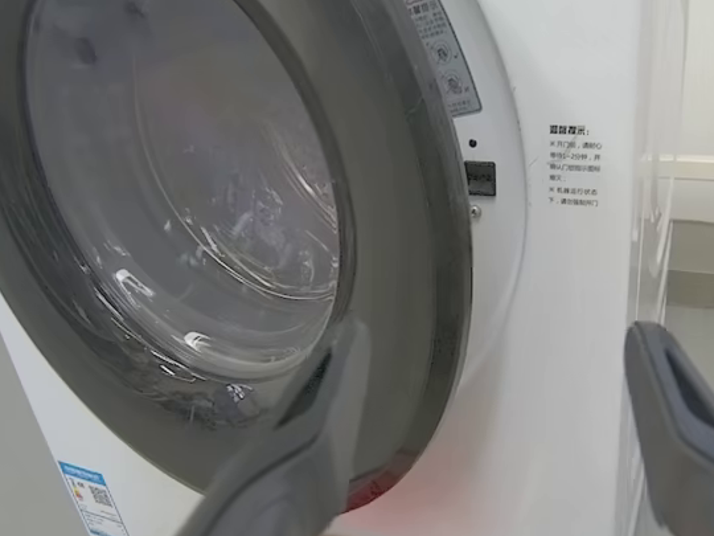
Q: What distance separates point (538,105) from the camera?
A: Approximately 13.1 inches.
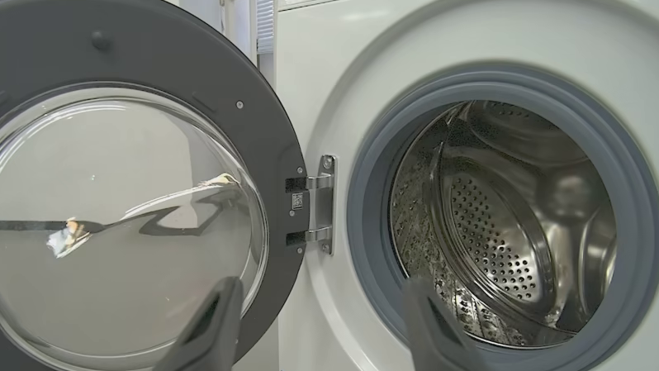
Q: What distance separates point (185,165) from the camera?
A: Approximately 15.6 inches.
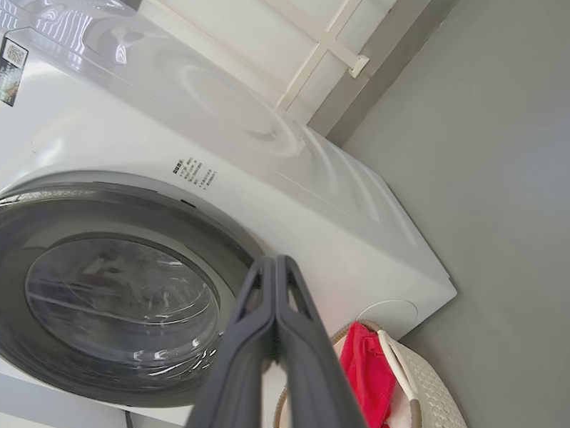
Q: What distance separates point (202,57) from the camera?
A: Approximately 27.4 inches.
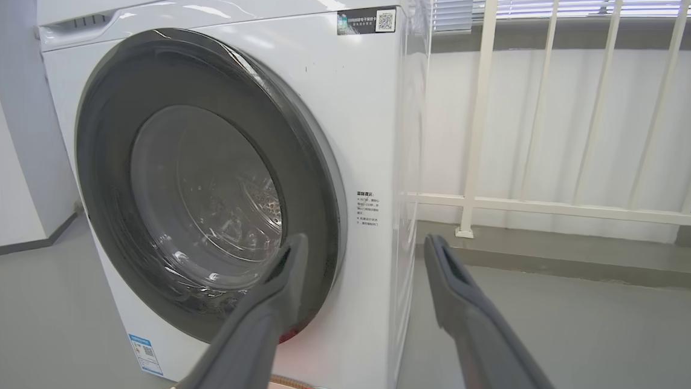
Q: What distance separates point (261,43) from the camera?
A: Approximately 14.4 inches.
